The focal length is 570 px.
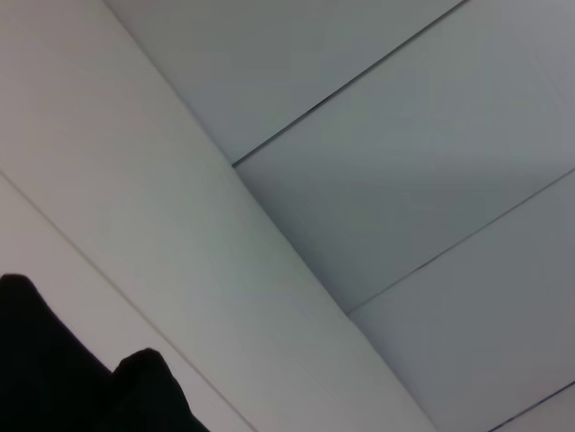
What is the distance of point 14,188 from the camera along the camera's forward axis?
31.0 cm

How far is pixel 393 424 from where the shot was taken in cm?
80.4

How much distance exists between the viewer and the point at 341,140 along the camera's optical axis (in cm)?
93.7

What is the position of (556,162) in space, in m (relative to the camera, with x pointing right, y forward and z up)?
(0.455, 0.981, 0.091)

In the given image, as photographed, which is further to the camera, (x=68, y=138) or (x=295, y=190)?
(x=295, y=190)

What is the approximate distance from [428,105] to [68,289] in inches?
29.57

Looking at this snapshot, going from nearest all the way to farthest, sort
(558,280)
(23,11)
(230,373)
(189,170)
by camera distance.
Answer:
1. (230,373)
2. (23,11)
3. (189,170)
4. (558,280)

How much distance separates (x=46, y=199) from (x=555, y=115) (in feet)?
2.839

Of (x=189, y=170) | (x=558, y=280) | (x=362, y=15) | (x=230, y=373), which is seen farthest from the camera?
(x=558, y=280)

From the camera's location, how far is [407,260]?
1.015m

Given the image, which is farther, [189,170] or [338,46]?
[338,46]

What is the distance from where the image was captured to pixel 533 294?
3.409 feet

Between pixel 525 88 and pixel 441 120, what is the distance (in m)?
0.142

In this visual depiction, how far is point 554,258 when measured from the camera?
3.365 ft

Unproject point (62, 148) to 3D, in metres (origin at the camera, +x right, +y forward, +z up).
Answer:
(-0.155, 0.395, 0.046)

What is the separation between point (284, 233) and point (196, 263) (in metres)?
0.499

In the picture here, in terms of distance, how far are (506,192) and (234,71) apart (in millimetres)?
504

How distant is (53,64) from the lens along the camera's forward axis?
19.12 inches

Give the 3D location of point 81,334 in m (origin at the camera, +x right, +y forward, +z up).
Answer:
(-0.101, 0.281, -0.058)

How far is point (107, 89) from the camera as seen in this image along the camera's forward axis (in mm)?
577

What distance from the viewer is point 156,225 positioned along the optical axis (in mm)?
461

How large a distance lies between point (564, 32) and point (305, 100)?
421 mm

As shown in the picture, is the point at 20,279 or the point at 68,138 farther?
the point at 68,138
